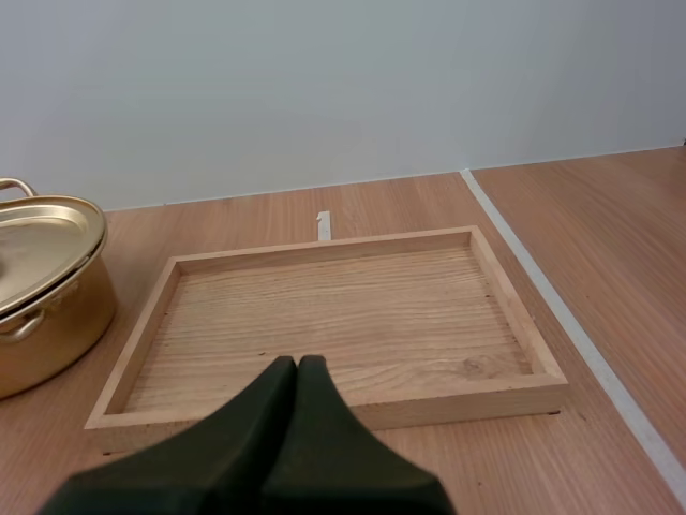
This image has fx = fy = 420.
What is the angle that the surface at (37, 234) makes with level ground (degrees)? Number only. 11
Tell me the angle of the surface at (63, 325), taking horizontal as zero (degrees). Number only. 75
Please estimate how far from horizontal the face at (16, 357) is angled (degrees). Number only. 72
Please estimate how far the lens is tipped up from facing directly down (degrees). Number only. 54
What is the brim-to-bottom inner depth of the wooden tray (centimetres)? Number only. 1.6
